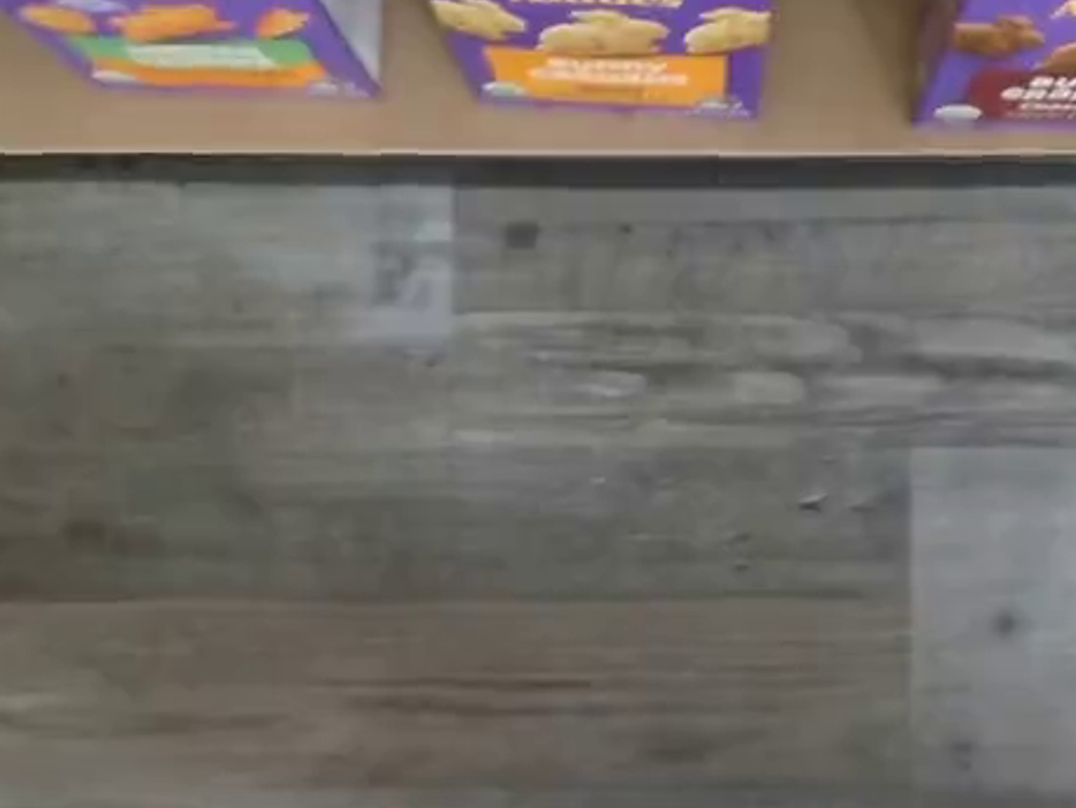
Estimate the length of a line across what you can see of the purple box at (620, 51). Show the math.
Physical size ≈ 13.5 cm
Edges: (454, 51), (764, 51)
Size in pixels = 764 - 454 = 310 px
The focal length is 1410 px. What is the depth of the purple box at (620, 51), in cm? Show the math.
Distance = focal length · physical size / size in pixels = 1410 · 13.5 / 310 = 61.4 cm
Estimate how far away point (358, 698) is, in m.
0.767
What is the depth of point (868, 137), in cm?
69.5
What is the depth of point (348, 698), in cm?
76.7
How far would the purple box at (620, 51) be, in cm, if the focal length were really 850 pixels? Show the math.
Distance = focal length · physical size / size in pixels = 850 · 13.5 / 310 = 37.0 cm
